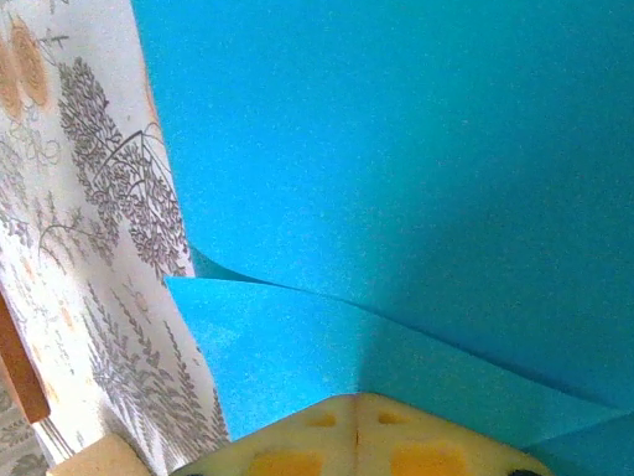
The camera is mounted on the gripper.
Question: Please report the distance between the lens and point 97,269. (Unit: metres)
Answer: 0.196 metres

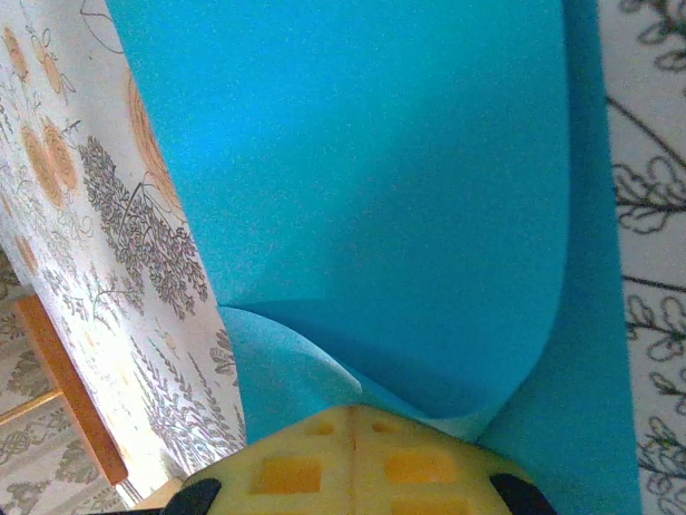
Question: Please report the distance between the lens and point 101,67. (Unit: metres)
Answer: 0.119 metres

